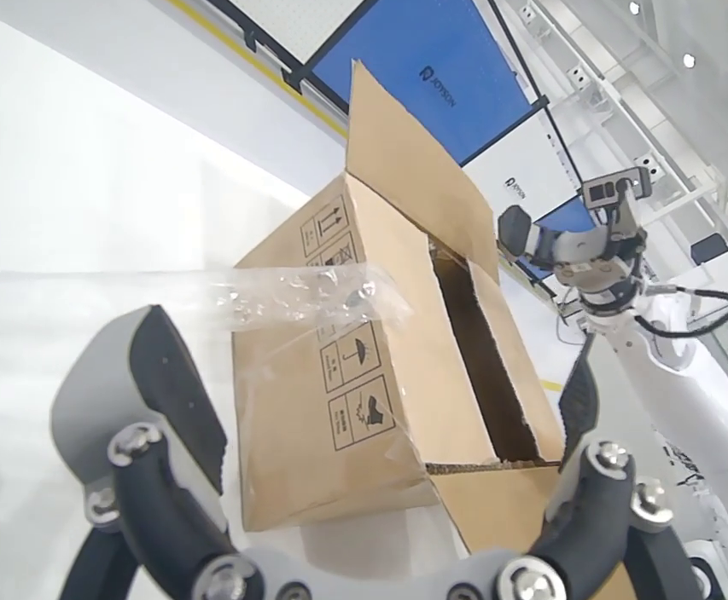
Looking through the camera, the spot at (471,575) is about 2.3 in away.
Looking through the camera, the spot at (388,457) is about 8.6 in away.
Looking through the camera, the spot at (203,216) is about 16.6 in away.
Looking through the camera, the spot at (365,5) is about 85.6 in away.
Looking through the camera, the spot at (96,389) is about 3.1 in away.
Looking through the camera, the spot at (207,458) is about 3.7 in away.
